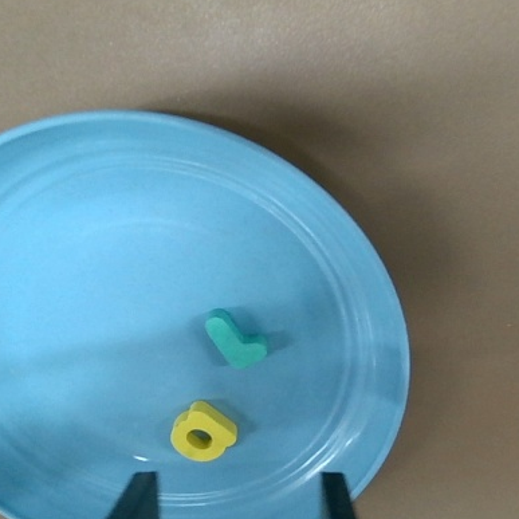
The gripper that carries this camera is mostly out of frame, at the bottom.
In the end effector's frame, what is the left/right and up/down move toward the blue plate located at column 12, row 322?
Left by 9.4 cm, up by 5.0 cm.
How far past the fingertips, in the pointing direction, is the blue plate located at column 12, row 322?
5.0 cm.
